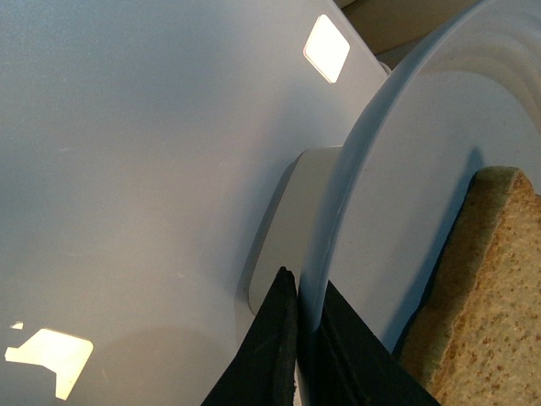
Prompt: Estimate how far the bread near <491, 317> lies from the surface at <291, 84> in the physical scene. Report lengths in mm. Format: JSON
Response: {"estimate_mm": 451}

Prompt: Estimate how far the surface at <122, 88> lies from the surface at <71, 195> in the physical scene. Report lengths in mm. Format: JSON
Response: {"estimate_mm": 122}

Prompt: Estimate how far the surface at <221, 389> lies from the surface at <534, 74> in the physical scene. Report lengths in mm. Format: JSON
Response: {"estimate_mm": 171}

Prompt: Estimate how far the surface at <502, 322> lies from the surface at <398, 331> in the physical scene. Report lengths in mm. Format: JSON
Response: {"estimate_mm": 39}

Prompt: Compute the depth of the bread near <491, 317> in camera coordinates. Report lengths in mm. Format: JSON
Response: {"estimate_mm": 130}

